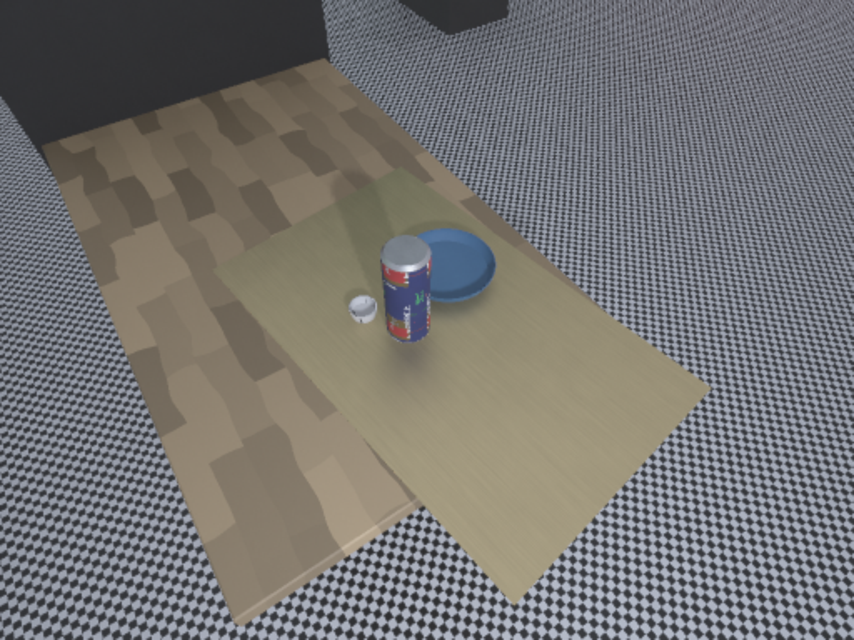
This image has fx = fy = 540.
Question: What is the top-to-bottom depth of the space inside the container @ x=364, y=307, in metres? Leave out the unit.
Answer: 0.011

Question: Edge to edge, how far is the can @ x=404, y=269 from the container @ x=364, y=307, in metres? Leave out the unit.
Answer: 0.016

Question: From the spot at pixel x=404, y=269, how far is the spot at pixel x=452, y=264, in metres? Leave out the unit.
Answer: 0.189

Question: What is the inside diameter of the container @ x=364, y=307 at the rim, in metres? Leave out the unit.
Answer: 0.032

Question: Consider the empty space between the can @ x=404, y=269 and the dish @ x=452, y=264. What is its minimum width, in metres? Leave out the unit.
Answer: 0.014

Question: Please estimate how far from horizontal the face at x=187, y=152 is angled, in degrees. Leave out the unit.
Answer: 0

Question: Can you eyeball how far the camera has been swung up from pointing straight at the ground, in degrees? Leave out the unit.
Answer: 37

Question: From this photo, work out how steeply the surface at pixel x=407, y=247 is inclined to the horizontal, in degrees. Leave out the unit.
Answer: 0

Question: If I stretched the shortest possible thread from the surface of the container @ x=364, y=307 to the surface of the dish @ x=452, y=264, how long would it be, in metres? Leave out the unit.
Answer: 0.046

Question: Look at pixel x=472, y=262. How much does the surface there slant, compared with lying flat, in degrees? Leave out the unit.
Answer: 1

